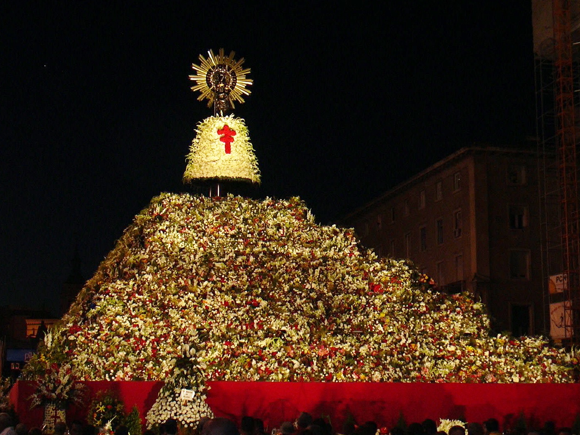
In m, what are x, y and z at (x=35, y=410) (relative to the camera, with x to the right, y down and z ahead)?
(-6.27, 4.74, 20.40)

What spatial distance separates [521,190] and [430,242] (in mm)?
7948

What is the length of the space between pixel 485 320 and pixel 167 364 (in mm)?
10926

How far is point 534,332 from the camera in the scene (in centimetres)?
5279

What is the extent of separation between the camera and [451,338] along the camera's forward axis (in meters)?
26.1

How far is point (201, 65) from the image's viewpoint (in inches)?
1340

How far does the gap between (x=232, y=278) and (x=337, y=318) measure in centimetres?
374

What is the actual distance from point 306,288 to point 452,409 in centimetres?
778

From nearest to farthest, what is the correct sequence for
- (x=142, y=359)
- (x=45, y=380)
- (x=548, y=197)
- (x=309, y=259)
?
(x=45, y=380)
(x=142, y=359)
(x=309, y=259)
(x=548, y=197)

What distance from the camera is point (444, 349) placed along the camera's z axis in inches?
1006

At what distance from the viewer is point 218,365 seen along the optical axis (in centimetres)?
2319

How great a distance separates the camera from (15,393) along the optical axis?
68.7 feet

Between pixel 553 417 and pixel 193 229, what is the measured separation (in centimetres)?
1426

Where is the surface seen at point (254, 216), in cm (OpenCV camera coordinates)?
(-138, -6, 3197)

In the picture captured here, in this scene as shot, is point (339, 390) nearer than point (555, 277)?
Yes

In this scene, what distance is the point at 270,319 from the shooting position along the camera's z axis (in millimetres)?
25320

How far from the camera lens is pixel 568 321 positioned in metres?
42.6

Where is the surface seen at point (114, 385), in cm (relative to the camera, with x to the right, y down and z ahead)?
(-432, 413, 2038)

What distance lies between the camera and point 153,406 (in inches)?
681

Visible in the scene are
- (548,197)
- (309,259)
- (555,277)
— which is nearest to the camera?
(309,259)

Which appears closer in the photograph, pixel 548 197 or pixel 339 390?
pixel 339 390

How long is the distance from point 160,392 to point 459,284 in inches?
1545

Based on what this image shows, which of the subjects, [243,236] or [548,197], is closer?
[243,236]
